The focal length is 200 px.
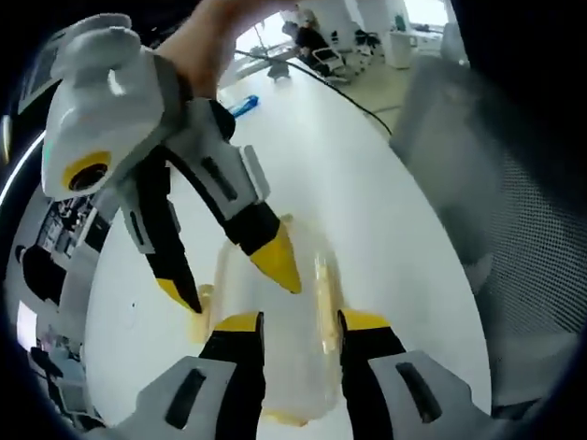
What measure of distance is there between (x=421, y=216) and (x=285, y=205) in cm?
19.6

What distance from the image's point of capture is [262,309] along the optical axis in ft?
0.72

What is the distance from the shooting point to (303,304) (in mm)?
208

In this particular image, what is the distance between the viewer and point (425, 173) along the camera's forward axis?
0.27 meters

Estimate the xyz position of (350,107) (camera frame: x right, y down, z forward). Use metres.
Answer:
(0.138, -0.277, 0.419)

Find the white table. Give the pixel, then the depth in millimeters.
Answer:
[369,201], 252 millimeters

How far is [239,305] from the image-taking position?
0.764 ft

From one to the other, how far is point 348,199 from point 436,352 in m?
0.23

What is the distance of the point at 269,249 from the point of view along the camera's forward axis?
0.11 meters

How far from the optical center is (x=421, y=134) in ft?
0.82

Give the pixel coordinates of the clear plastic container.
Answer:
(304,276)

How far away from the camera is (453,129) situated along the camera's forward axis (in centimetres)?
18.1

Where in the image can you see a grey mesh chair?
(500, 229)

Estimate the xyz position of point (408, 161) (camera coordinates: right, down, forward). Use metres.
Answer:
(0.204, -0.106, 0.301)

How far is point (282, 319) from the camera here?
0.670ft

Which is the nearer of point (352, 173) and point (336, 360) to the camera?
point (336, 360)

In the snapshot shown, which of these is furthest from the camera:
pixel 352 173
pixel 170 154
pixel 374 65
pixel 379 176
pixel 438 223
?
pixel 374 65

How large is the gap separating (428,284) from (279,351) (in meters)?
0.18

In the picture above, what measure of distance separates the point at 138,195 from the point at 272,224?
9.2cm

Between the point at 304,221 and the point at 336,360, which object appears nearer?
the point at 336,360
